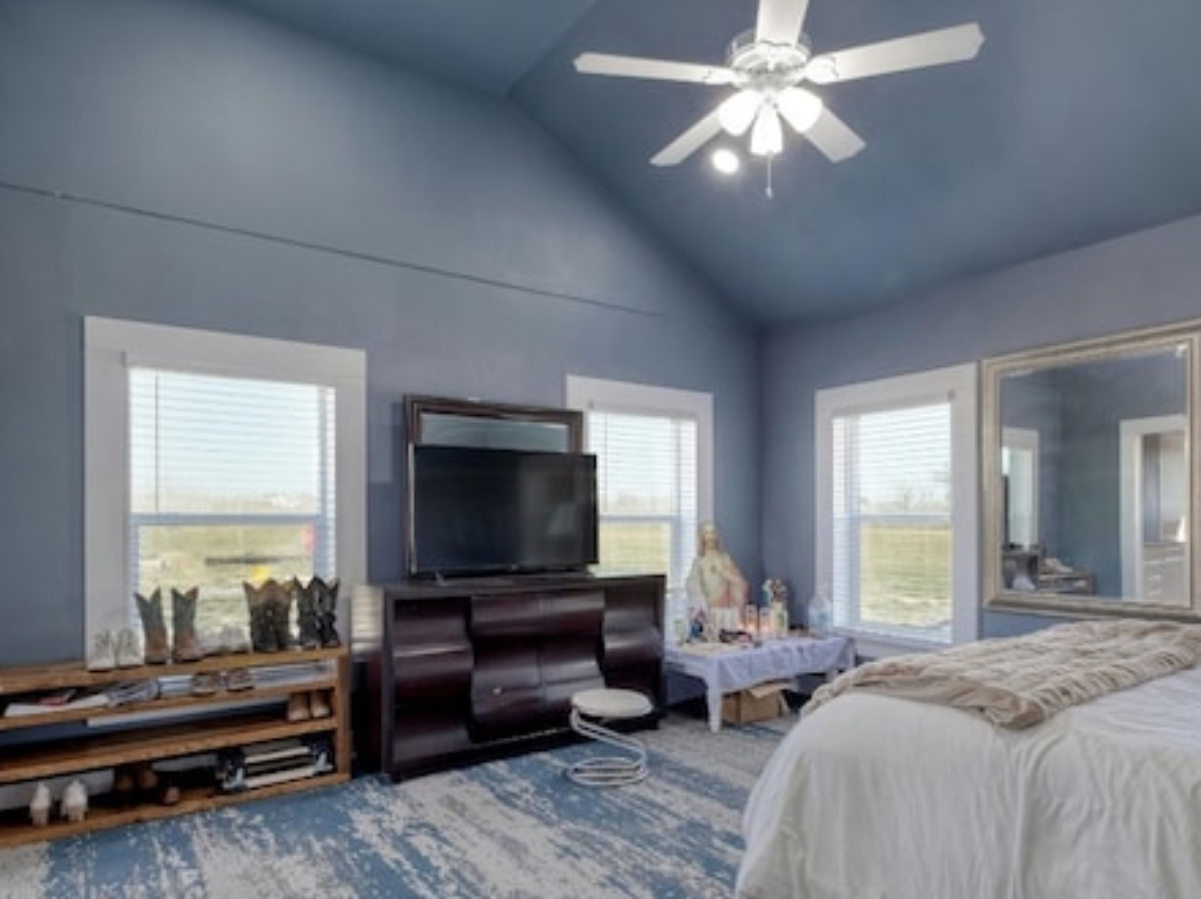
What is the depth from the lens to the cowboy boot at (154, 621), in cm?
326.2
